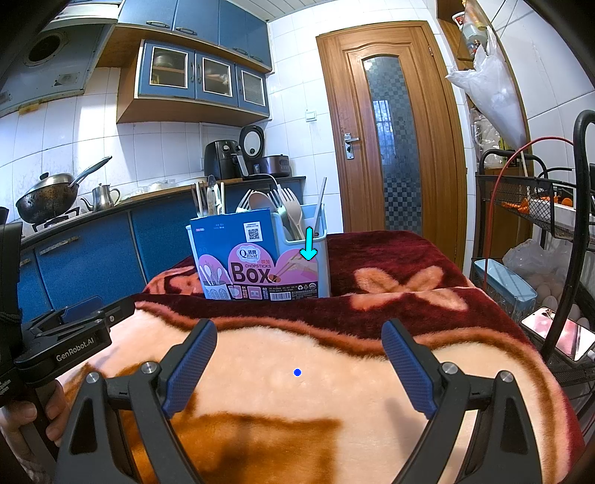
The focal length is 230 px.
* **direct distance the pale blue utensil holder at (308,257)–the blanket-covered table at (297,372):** 14.0 centimetres
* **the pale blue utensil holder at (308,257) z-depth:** 27.1 centimetres
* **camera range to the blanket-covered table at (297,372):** 16.7 centimetres
